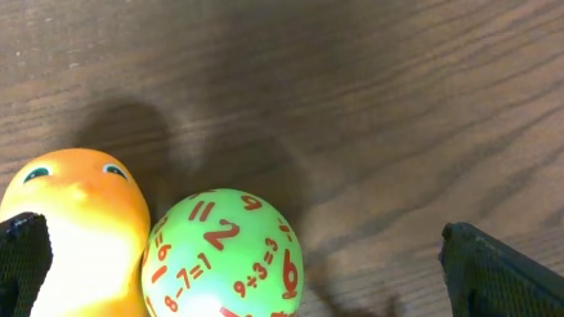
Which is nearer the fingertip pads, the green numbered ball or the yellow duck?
the green numbered ball
